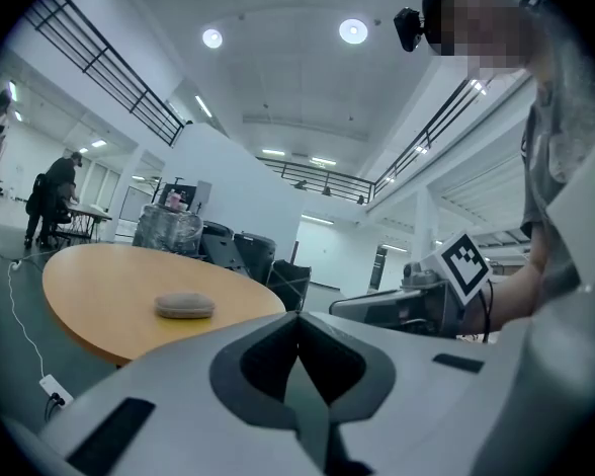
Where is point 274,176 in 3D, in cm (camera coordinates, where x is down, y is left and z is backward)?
(-121.1, 44.6, -287.0)

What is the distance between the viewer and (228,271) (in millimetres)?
982

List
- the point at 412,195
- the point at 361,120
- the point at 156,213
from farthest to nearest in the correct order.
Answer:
the point at 361,120 → the point at 412,195 → the point at 156,213

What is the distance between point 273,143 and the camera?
6.422 m

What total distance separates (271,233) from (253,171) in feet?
4.363

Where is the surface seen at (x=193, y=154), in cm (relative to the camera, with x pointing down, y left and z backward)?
(-204.8, 253.3, -302.1)

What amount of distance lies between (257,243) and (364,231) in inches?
169.21

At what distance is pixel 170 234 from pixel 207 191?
5.159 ft

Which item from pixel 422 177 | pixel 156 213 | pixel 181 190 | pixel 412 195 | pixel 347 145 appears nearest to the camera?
pixel 156 213

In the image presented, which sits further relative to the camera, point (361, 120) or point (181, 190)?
point (361, 120)

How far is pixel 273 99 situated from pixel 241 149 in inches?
124.72

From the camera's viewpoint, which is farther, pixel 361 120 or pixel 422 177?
pixel 361 120

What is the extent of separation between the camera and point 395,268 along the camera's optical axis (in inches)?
235.33

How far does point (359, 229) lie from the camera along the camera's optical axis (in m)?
5.102

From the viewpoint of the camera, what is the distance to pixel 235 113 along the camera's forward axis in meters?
4.899

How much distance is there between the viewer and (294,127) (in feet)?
17.356

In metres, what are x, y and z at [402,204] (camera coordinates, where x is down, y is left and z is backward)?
(-0.664, -2.072, -2.661)

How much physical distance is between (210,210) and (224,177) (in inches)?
28.98

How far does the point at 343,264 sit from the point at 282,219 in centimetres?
310.3

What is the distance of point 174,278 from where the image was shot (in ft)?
1.766

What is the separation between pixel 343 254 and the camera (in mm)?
5031

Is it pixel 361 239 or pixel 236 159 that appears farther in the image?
pixel 361 239

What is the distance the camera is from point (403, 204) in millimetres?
2649
